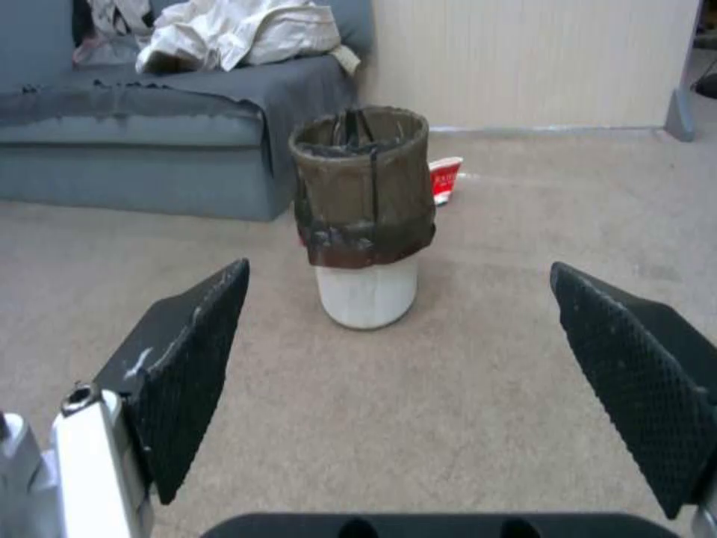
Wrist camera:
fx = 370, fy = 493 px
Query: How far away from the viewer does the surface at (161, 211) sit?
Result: 44.7 inches from the camera.
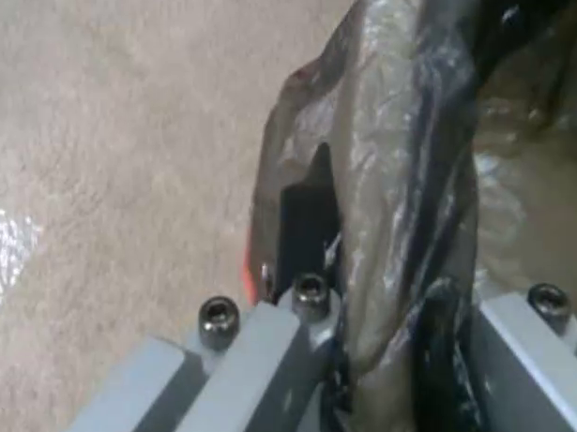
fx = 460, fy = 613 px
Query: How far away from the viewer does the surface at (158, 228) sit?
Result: 12.7 inches from the camera.
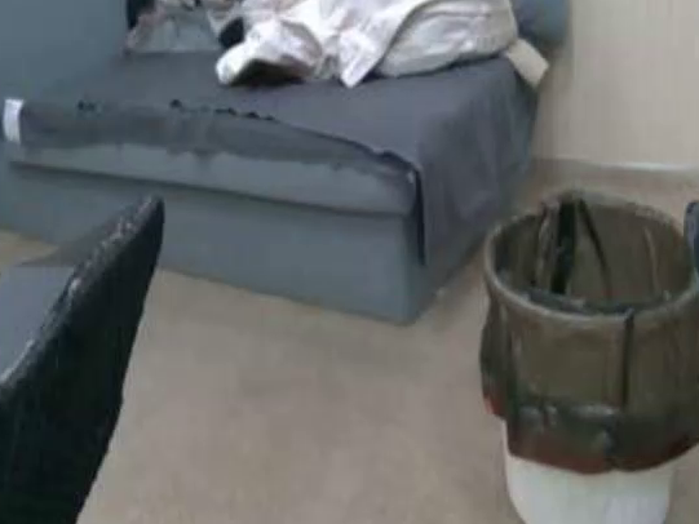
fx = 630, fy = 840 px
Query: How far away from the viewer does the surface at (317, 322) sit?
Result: 47.2 inches from the camera.
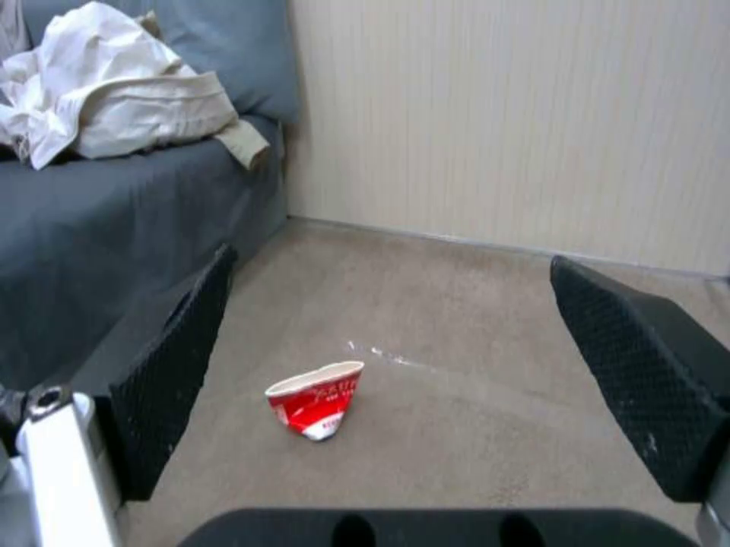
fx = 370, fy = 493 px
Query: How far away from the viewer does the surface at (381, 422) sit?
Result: 24.6 inches from the camera.
